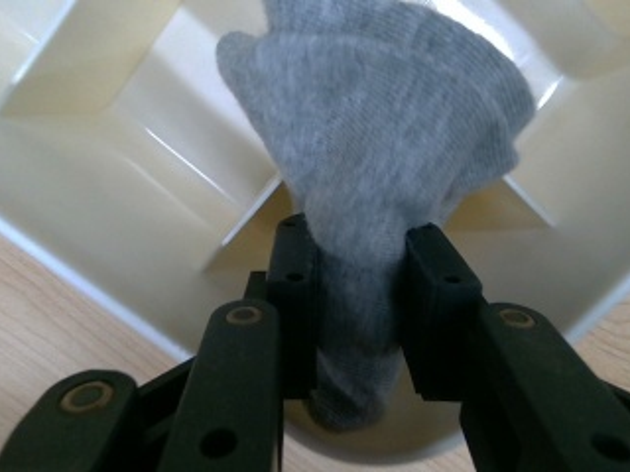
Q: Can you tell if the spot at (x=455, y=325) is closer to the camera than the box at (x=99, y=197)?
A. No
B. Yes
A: B.
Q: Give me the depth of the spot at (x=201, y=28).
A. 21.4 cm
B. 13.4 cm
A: B.
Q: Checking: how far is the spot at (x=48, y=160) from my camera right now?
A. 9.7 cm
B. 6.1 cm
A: A.
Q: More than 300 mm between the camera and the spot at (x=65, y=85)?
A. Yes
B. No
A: B.
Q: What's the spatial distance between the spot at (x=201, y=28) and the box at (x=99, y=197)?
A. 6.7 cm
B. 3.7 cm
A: A.
